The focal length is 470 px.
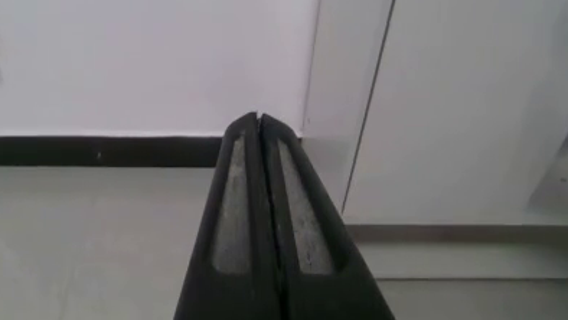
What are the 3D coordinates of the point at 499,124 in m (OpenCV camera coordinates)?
(0.208, -0.035, 0.492)

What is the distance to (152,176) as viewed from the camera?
2.411 ft

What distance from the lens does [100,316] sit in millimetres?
568

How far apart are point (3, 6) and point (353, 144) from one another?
1.568 ft

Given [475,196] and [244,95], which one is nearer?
[475,196]

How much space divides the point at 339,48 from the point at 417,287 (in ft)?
1.141

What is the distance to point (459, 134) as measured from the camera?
494 mm

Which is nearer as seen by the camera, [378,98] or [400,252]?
[378,98]

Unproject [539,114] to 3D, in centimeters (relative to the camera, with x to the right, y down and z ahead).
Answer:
(24.5, -4.4, 49.1)

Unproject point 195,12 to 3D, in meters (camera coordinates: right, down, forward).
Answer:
(-0.118, -0.195, 0.608)

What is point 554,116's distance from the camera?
0.495m

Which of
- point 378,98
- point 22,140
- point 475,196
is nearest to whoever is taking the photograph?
point 378,98

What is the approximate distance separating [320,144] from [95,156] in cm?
35.5

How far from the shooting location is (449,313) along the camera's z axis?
646mm

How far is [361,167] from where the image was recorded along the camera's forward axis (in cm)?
50.3

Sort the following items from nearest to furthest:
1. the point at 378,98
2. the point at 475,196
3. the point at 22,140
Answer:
the point at 378,98 → the point at 475,196 → the point at 22,140

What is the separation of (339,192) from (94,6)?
1.281 ft

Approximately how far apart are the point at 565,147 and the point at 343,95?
38.7 cm

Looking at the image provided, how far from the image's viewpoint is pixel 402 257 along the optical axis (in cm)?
66.8

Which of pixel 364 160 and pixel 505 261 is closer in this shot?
pixel 364 160

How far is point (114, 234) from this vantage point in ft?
2.145

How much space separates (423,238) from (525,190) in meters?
0.156

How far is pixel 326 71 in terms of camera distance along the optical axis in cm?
58.5
